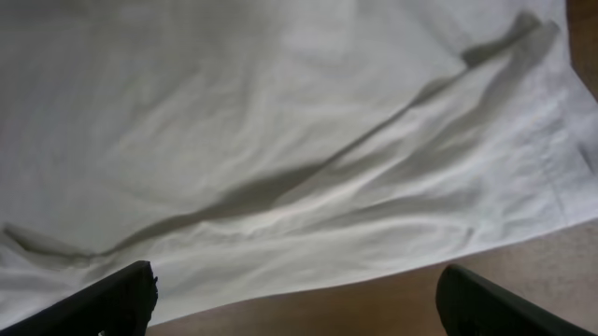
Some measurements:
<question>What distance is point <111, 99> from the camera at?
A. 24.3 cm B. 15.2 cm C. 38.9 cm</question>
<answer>A. 24.3 cm</answer>
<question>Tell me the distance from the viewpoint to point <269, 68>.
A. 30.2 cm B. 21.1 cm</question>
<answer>B. 21.1 cm</answer>
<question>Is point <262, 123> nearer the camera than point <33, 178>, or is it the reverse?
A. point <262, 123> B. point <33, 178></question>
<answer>A. point <262, 123></answer>
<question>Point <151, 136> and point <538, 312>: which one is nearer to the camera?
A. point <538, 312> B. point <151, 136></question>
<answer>A. point <538, 312></answer>
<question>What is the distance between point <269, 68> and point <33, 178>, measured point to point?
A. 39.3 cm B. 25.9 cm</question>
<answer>B. 25.9 cm</answer>
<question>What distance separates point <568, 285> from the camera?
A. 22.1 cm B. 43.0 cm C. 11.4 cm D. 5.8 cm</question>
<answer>A. 22.1 cm</answer>
